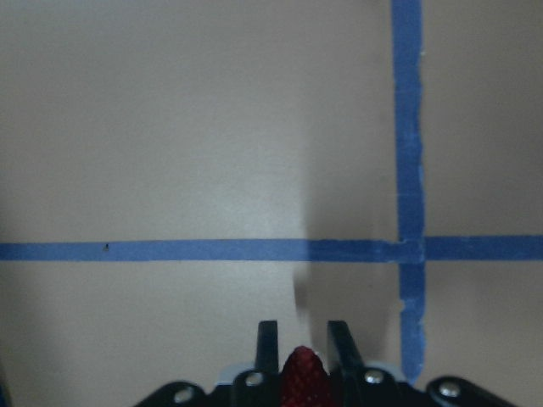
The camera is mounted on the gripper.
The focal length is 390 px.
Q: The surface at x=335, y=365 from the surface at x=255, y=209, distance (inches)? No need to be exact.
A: 3 in
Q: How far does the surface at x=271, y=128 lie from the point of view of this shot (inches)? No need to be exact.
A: 6 in
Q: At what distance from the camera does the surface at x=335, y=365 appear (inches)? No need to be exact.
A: 6 in
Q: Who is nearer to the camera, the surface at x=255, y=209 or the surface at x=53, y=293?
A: The surface at x=255, y=209
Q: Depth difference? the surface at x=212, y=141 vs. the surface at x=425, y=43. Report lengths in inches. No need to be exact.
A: 1 in
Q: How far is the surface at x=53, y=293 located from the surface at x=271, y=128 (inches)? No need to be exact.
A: 6 in
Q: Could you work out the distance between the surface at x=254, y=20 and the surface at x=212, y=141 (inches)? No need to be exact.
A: 2 in
